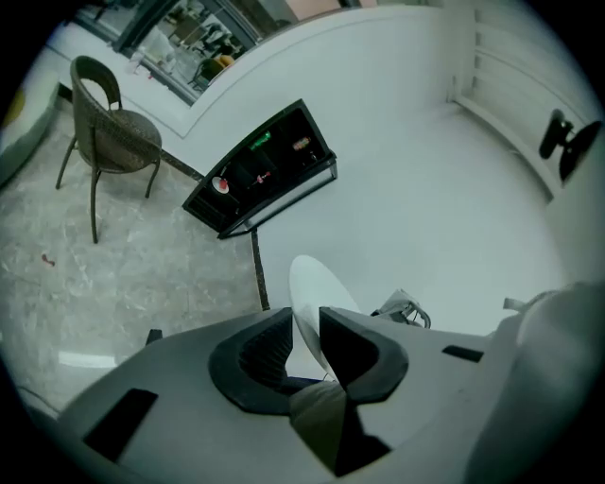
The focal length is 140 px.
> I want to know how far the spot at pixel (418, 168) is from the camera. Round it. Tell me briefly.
31 inches or so.
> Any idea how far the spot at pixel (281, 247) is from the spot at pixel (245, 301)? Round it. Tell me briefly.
Close to 21 inches.
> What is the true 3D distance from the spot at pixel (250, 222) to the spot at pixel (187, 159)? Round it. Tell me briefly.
I get 31 inches.
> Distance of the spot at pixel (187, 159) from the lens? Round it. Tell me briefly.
Somewhere near 33 inches.
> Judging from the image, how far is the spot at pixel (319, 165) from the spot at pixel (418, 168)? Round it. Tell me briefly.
Around 28 inches.
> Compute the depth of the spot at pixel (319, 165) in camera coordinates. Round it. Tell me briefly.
The spot at pixel (319, 165) sits about 30 inches away.
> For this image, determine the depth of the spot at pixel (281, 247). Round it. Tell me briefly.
Somewhere near 47 inches.
